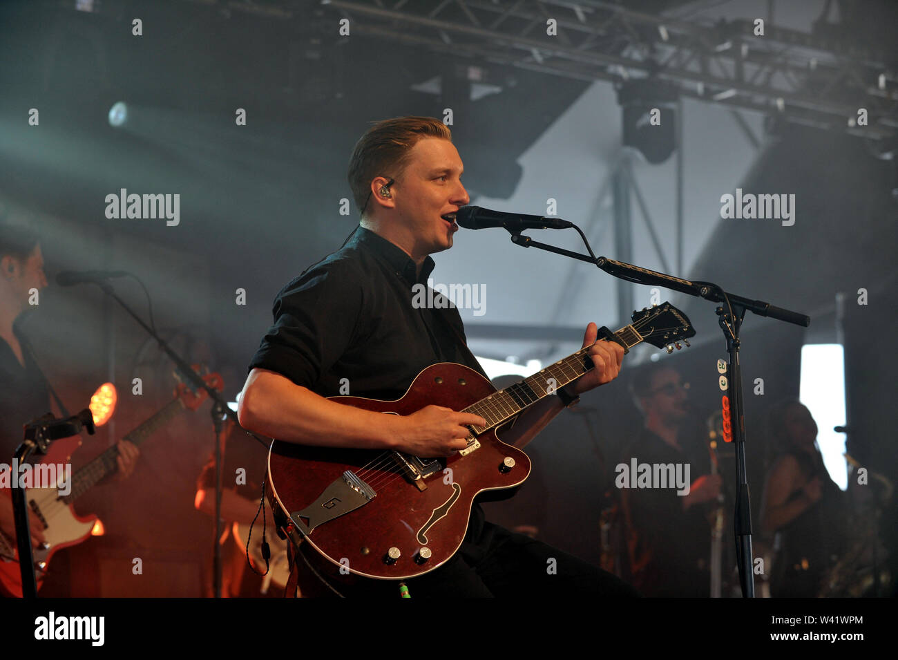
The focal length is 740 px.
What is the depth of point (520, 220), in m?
2.480
